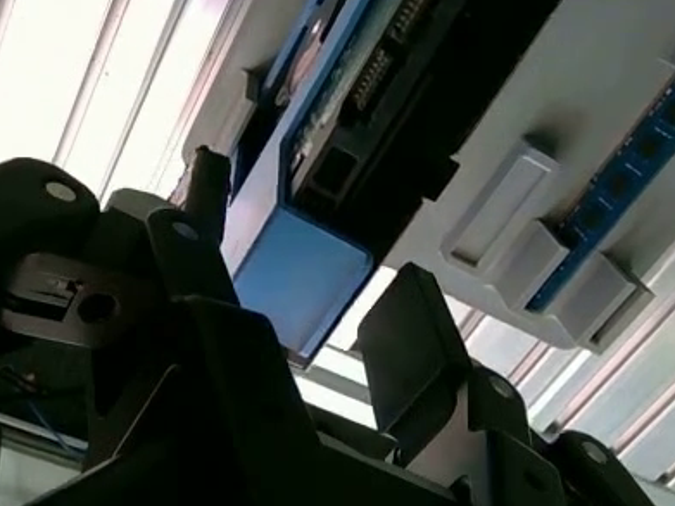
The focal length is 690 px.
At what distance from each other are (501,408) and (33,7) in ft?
0.735

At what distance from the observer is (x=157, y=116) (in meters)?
0.272

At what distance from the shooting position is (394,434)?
0.133 m

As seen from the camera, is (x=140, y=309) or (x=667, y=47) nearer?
(x=140, y=309)

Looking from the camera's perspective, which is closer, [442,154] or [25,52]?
[442,154]

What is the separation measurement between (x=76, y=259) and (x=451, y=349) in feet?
0.238

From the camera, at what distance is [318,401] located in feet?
1.132

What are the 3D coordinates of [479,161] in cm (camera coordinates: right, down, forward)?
(5.6, -3.6, 28.4)

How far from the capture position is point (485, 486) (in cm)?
9.3

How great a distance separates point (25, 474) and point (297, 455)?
1373mm

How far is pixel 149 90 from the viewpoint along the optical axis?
26.7cm

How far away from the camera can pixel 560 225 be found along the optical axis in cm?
29.8

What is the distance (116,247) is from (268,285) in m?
0.034

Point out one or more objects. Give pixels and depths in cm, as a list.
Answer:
- disk [432,2]: 11.6 cm

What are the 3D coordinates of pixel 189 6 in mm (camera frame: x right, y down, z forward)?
(-55, -92, 254)

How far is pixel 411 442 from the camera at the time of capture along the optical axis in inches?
5.12

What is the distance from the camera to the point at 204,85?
10.53 inches
